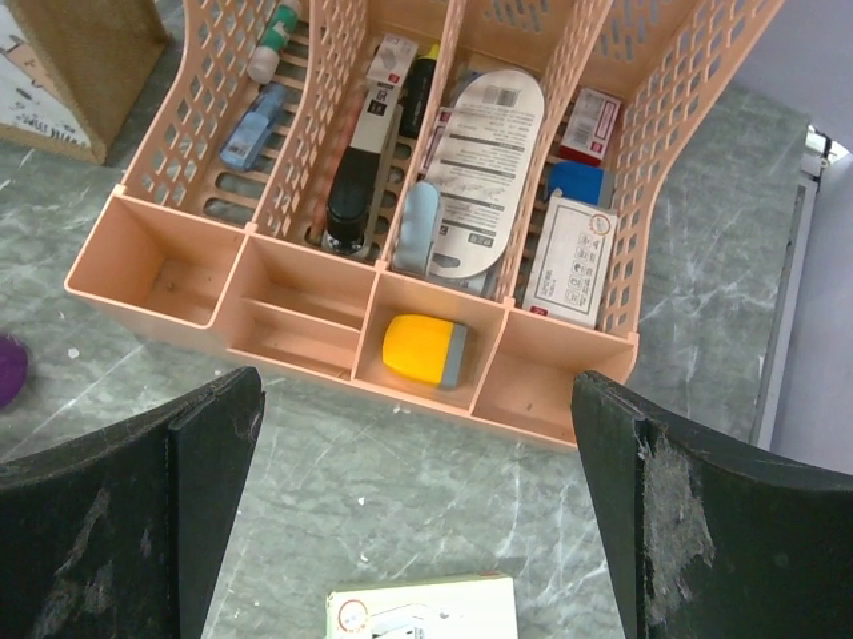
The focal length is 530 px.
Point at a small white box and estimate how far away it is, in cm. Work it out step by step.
Pixel: (424, 609)
Edges: (325, 607), (515, 607)
Size in the image = 515 - 325 = 190 px
Real size ≈ 11.3 cm
Depth = focal length · real size / size in the image = 530 · 11.3 / 190 = 31.5 cm
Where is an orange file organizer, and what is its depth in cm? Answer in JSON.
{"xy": [360, 333], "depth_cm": 32.7}
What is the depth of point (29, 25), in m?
0.303
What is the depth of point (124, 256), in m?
0.328
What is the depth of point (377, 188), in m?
0.377
